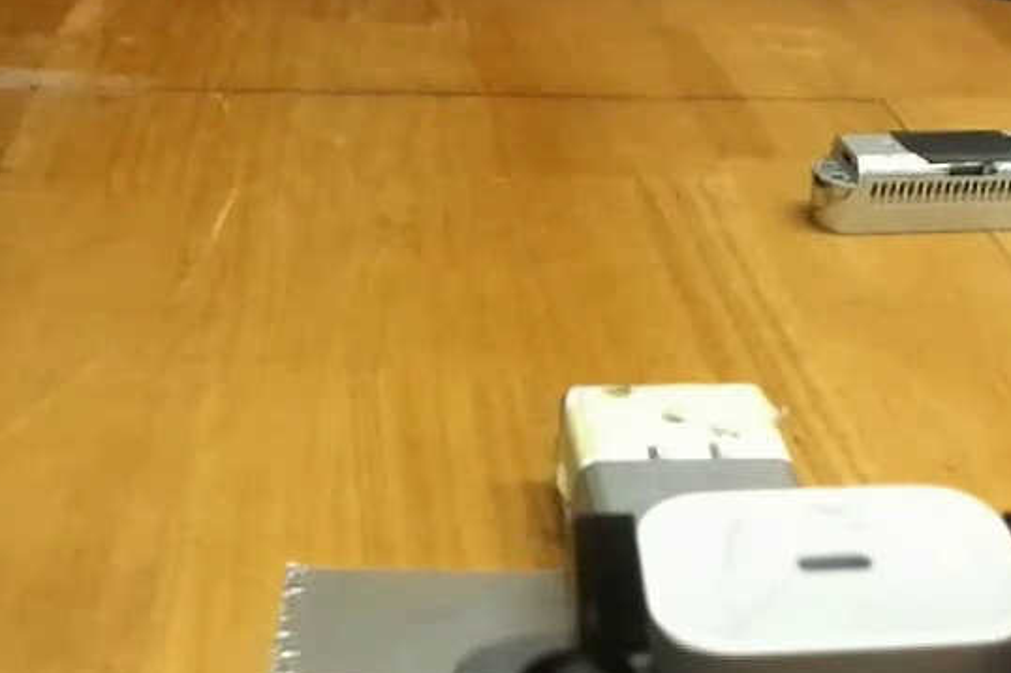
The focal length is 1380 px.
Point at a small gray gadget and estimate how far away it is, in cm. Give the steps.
Location: (914, 179)
Endpoints: (946, 132), (949, 230)
Size in the image = sqrt((949 - 946)^2 + (230 - 132)^2) = 98 px
True size ≈ 3.0 cm
Depth = focal length * true size / size in the image = 1380 * 3.0 / 98 = 42.2 cm
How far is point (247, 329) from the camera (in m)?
0.357
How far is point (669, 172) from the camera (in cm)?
45.9
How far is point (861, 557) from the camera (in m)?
0.152
